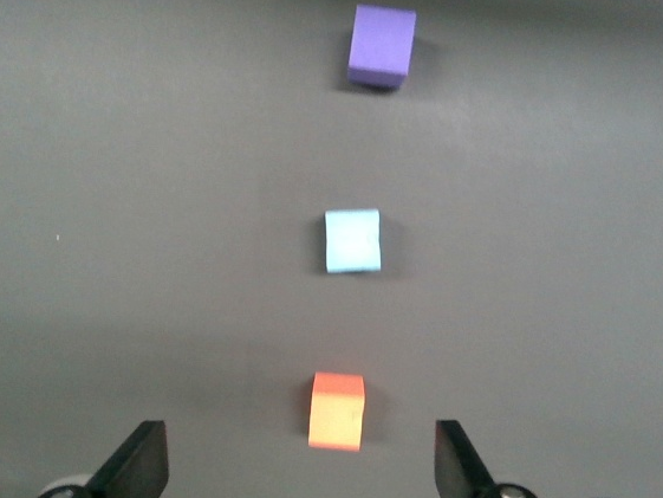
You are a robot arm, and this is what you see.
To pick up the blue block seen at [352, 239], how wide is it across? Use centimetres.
6.1

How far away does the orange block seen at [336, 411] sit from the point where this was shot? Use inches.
20.5

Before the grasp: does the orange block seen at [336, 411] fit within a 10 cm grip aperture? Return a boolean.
true

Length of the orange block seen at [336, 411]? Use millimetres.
87

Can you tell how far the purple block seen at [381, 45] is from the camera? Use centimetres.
46.1

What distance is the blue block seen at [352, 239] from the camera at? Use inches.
19.7

